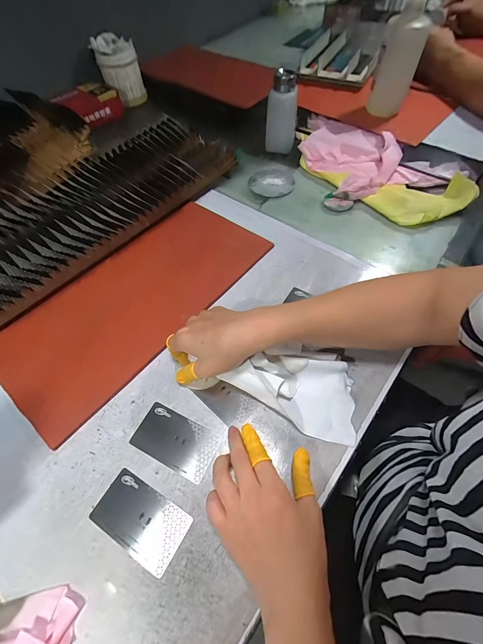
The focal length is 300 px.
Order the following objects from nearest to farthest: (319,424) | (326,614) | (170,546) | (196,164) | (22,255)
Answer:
1. (326,614)
2. (170,546)
3. (319,424)
4. (22,255)
5. (196,164)

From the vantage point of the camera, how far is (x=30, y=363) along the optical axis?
0.355 m

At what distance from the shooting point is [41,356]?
361 mm

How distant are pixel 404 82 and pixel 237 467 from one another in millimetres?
842

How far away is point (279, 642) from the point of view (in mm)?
209

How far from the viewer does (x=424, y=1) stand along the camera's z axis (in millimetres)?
471

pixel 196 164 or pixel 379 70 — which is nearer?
pixel 196 164

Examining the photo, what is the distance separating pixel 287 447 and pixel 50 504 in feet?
0.786

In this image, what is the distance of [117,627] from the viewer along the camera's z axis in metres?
0.241

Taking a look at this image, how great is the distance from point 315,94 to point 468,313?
72.0cm

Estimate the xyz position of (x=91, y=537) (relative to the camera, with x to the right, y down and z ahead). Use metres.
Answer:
(-0.138, 0.199, 0.274)

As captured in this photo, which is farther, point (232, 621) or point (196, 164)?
point (196, 164)

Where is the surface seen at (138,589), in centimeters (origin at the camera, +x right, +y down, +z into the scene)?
(-8.8, 22.7, 25.3)

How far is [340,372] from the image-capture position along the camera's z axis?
13.38 inches

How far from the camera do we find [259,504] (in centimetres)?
24.5

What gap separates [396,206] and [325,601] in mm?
530

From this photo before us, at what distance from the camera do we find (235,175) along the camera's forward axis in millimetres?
580

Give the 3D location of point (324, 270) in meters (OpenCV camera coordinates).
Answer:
(0.121, -0.075, 0.436)

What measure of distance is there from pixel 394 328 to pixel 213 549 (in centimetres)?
26.4

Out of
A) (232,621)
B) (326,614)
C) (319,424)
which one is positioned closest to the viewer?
(326,614)

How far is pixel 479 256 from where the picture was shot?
666mm

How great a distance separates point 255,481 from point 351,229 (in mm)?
408

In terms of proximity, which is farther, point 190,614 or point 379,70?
point 379,70
